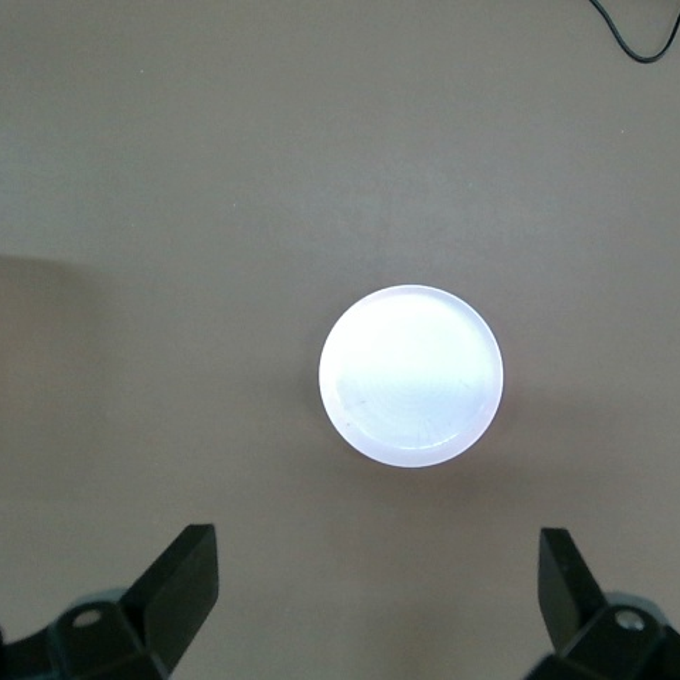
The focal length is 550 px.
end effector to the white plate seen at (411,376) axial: 405 mm
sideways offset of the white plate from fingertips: Right by 6 mm
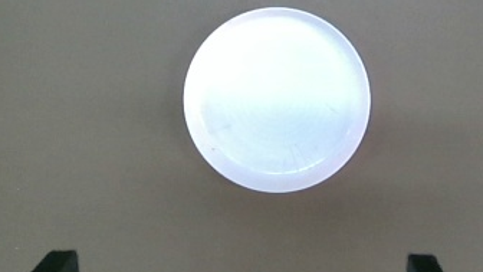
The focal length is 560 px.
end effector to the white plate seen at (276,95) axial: 405 mm
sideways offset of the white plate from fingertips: Right by 6 mm
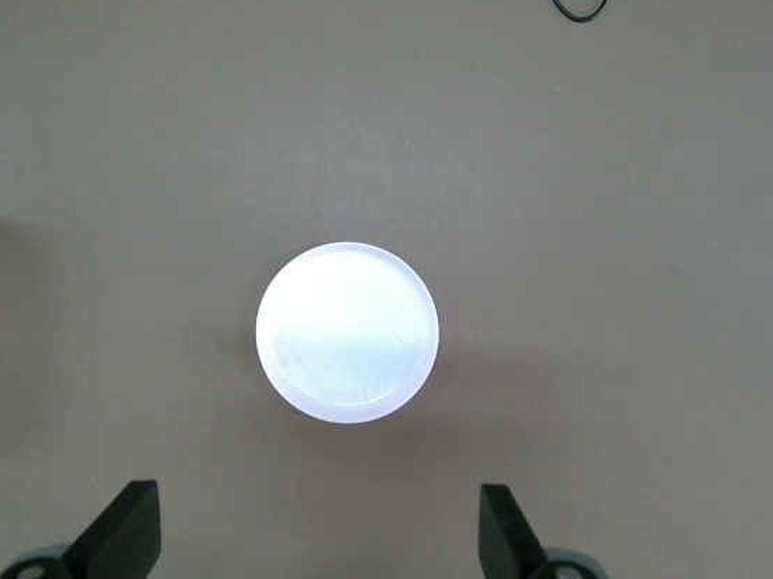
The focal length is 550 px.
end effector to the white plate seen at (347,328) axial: 405 mm
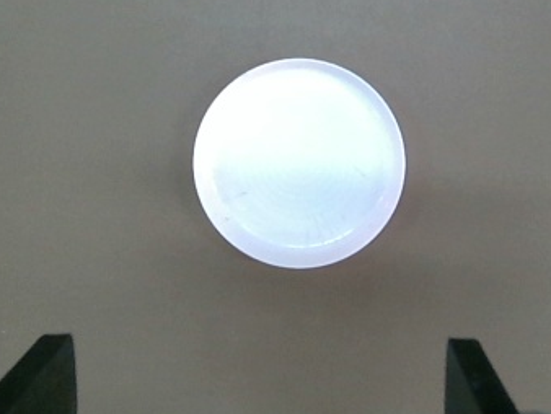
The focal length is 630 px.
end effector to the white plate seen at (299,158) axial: 405 mm
